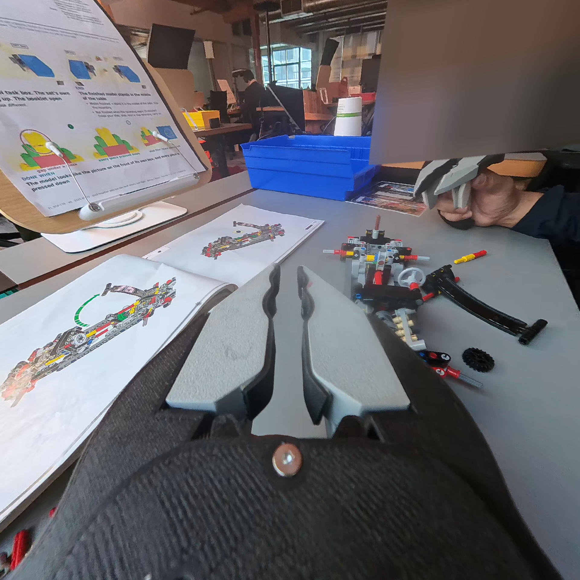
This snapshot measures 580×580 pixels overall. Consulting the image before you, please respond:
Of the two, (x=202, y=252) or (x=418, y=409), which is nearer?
(x=418, y=409)

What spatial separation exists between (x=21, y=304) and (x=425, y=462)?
42.1cm

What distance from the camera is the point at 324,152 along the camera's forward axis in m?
0.491

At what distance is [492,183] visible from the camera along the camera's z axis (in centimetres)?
34.6

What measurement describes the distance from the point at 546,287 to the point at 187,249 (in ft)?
1.530

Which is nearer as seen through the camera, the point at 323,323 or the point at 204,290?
the point at 323,323

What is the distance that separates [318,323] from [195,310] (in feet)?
0.522

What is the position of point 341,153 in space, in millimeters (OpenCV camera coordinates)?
(101, -266, 473)

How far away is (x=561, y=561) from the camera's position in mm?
117

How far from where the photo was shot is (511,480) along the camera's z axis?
142 millimetres

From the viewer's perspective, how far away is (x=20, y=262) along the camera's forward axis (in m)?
0.371

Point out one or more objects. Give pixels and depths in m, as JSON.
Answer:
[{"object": "desk", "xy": [517, 423], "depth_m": 0.166}]

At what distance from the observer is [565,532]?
0.408 ft

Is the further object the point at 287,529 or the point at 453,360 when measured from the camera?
the point at 453,360

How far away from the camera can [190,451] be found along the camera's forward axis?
0.168ft

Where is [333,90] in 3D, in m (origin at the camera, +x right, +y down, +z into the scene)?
(0.618, -2.800, 3.420)

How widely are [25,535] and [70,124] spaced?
445 millimetres

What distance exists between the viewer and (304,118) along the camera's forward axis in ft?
2.986
